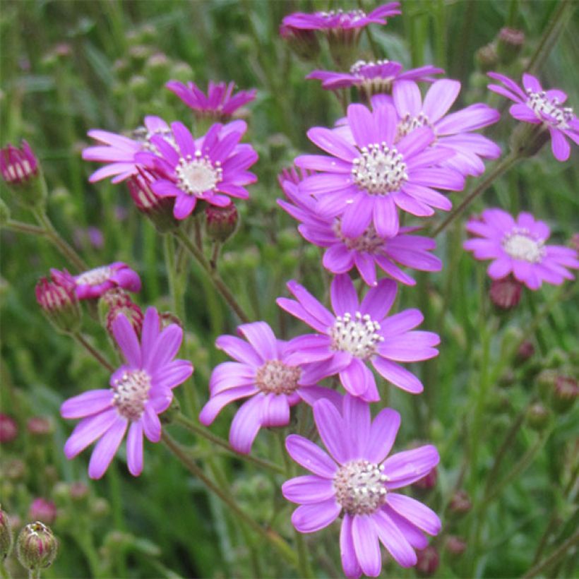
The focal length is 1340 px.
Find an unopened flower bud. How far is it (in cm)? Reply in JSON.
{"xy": [152, 201], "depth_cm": 22.4}
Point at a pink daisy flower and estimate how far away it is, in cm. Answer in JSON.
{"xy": [361, 486], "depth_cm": 20.9}
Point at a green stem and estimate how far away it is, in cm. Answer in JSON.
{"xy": [231, 503], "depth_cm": 23.8}
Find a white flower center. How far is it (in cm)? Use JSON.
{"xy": [360, 487], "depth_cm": 20.9}
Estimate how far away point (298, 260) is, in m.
0.287
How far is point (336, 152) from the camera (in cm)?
22.8
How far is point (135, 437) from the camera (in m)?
0.217
